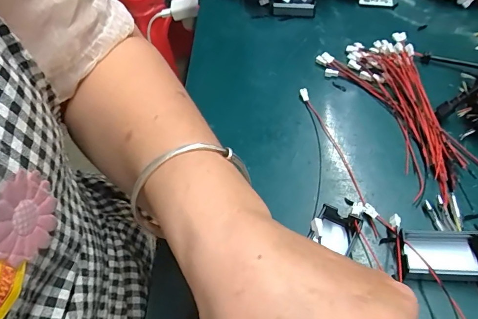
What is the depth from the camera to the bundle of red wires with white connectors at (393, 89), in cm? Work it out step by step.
Opposite edges: (348, 45), (452, 192)
Physical size across the line of sight ≈ 16.2 cm
Size in the image = √((452 − 348)² + (192 − 45)²) = 180 px
Focal length ≈ 370 px
Distance from the camera = focal length × physical size / size in the image = 370 × 16.2 / 180 = 33.3 cm
